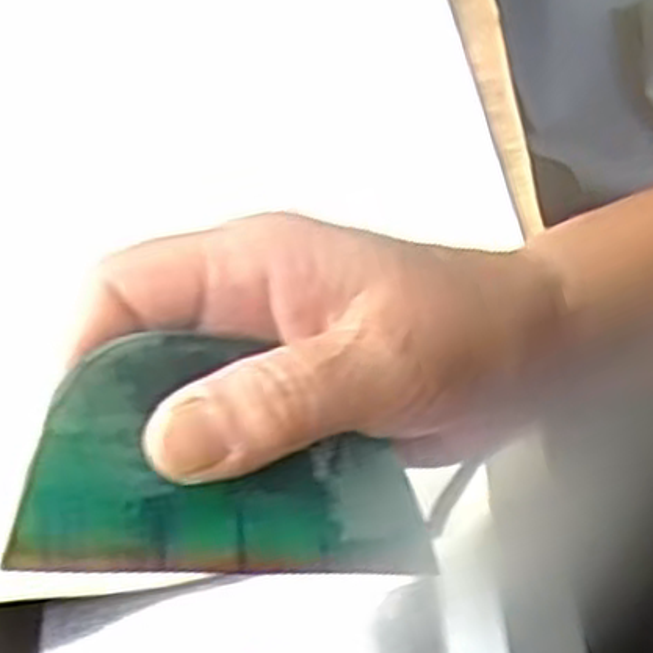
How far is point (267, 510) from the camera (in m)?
0.249
